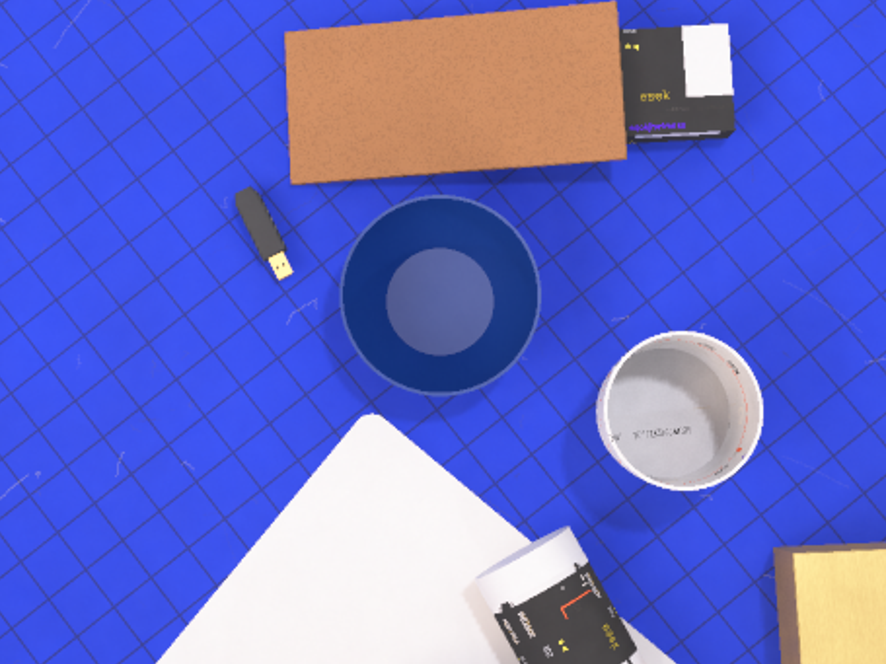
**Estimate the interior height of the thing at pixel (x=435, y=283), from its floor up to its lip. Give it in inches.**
2

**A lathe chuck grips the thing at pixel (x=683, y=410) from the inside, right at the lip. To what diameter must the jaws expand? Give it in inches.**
3

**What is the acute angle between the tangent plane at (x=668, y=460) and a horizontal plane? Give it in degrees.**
0

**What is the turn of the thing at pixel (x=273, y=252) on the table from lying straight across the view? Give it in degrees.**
63

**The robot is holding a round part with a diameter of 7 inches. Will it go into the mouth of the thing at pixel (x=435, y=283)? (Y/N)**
N

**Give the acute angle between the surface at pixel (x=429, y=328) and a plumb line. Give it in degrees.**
90

